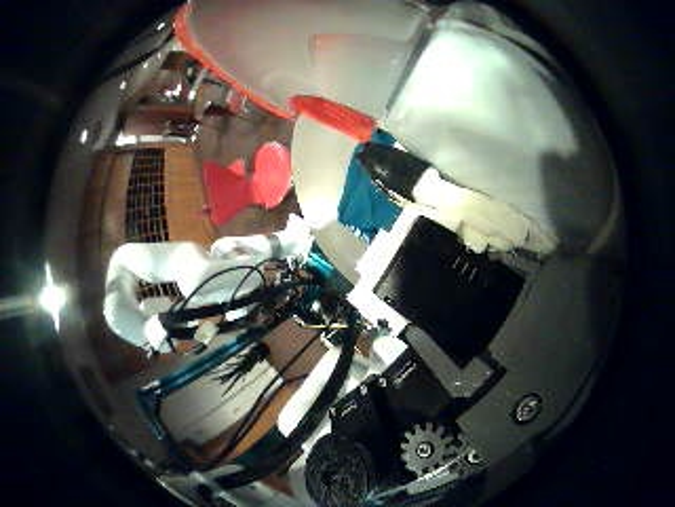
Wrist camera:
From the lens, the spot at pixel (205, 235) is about 94.5 in away.
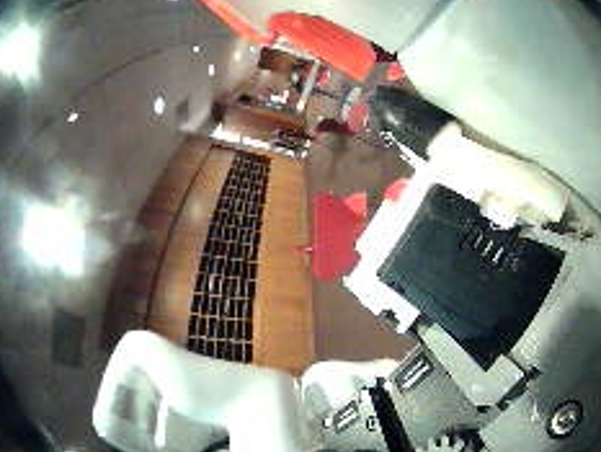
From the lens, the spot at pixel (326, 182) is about 117.1 in away.
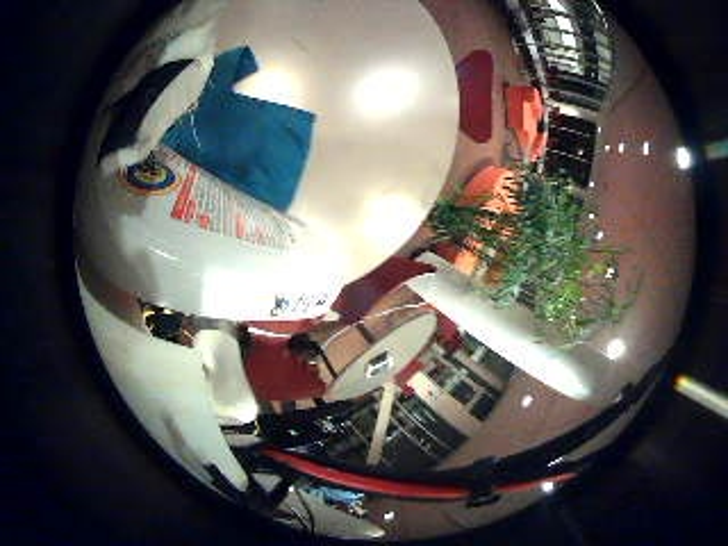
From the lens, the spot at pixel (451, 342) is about 197.1 in away.
